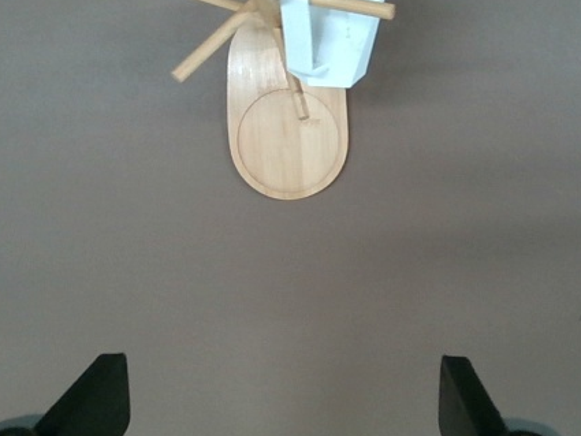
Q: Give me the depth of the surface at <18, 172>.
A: 0.639 m.
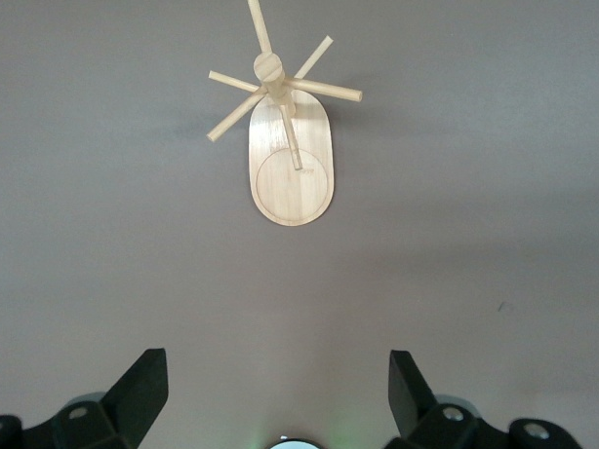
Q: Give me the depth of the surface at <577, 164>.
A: 0.613 m.
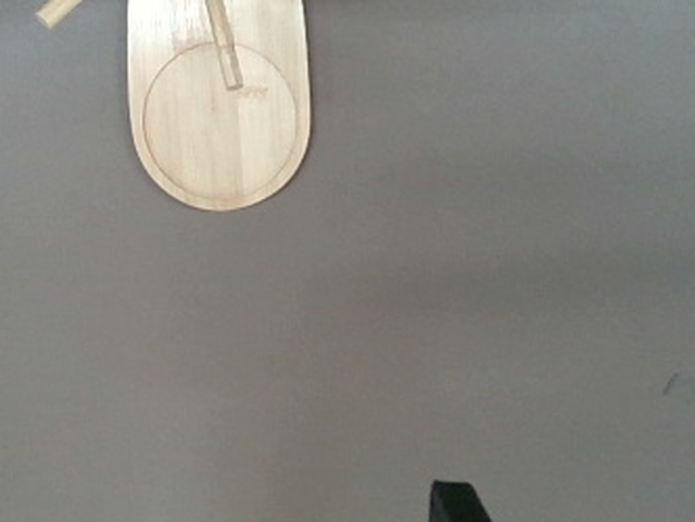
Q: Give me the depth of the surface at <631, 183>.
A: 0.662 m.
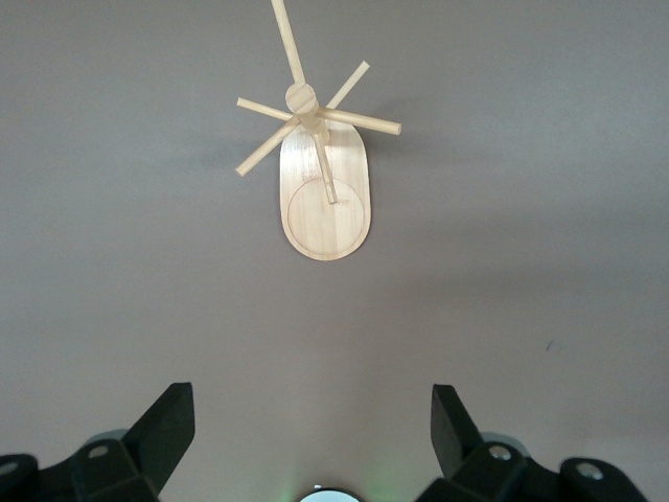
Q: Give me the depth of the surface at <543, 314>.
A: 0.654 m.
